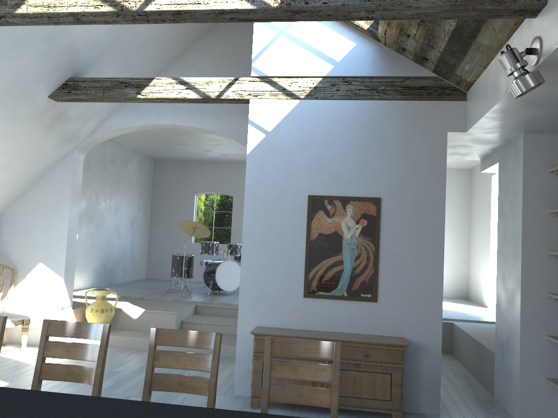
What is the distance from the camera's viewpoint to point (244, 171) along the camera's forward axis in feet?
38.4

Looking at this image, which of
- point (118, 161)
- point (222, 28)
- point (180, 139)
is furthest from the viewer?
point (118, 161)

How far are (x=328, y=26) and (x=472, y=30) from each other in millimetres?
1730

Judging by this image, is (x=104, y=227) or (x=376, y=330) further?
(x=104, y=227)

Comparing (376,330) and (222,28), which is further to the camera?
(222,28)

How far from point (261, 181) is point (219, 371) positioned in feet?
7.92

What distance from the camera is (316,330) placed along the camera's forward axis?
487cm

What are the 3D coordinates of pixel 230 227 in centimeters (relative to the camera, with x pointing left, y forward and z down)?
(117, 1177, 44)

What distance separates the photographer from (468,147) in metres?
5.52

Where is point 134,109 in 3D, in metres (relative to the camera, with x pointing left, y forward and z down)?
(1.99, 6.68, -1.38)

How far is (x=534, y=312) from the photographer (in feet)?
15.1

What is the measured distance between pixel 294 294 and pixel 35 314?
3972 millimetres

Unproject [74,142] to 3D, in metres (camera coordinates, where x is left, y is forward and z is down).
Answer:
(2.81, 6.64, -0.91)

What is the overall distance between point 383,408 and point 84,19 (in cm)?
406

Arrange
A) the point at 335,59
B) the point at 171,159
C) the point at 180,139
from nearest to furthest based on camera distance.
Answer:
the point at 335,59 → the point at 180,139 → the point at 171,159

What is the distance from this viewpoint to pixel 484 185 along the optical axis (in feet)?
32.4

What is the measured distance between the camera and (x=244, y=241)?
16.5 feet

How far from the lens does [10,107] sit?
17.1 ft

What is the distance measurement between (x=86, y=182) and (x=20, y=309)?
2994 millimetres

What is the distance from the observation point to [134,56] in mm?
5974

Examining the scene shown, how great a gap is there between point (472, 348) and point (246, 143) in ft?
13.1

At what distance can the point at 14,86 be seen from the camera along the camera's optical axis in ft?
16.4

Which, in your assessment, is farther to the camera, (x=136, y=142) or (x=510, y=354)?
(x=136, y=142)
